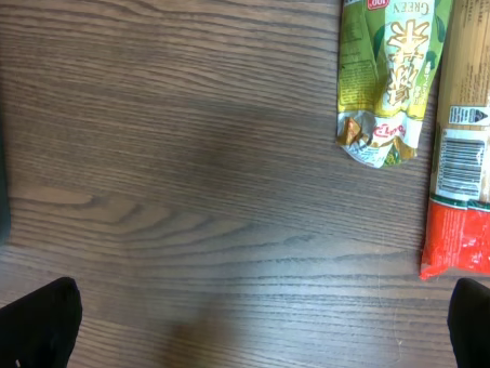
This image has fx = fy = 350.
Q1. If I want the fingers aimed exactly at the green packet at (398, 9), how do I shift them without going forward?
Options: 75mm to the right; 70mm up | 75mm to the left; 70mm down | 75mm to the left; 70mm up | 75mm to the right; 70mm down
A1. 75mm to the right; 70mm up

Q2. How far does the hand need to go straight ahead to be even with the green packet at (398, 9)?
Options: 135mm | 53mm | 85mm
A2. 135mm

